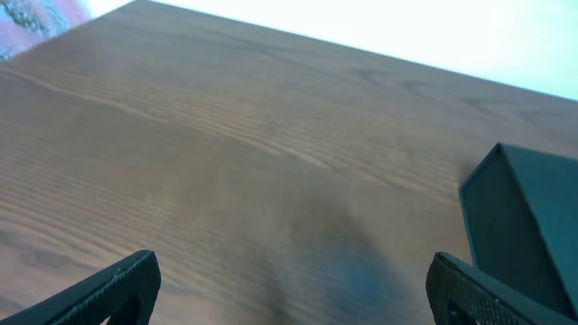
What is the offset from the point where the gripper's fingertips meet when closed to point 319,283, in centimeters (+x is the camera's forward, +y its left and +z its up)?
(16.8, -2.6, -7.4)

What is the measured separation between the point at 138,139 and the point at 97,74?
6.75 inches

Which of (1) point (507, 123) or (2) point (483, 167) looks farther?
(1) point (507, 123)

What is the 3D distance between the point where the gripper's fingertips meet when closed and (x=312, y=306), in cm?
17.8

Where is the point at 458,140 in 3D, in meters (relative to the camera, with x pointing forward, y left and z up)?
(0.423, -0.242, 0.033)

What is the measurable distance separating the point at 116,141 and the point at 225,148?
132 mm

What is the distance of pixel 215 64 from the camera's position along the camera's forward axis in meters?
0.495

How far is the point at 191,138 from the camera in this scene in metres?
0.370

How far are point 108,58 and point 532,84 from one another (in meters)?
0.771

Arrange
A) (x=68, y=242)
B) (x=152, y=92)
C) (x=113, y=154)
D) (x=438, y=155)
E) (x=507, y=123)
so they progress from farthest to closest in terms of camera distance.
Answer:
(x=507, y=123)
(x=152, y=92)
(x=438, y=155)
(x=113, y=154)
(x=68, y=242)

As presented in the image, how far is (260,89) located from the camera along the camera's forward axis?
0.459 m

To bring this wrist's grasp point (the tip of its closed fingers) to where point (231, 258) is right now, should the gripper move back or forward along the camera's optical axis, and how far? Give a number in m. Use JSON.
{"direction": "forward", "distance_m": 0.175}

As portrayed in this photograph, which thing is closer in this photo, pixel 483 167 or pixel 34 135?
pixel 483 167

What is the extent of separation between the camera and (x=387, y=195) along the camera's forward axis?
340 millimetres

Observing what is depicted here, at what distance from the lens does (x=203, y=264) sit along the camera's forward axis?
264 millimetres

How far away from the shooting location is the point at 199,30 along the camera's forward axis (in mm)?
575

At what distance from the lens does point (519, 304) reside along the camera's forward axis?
0.061 m

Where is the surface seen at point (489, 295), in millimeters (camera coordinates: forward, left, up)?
(66, -45, -30)

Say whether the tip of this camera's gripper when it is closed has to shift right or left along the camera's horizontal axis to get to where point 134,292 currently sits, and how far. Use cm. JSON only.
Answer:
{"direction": "left", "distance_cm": 4.3}

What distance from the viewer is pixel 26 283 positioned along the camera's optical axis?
0.238 metres

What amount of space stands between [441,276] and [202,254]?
8.97 inches

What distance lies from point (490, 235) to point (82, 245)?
1.240 feet

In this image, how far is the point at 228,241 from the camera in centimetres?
28.2

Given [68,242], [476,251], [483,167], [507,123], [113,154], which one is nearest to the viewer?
[68,242]

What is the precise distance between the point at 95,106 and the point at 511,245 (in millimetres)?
497

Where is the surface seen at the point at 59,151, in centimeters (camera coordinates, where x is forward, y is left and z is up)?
(33.5, 26.8, 1.4)
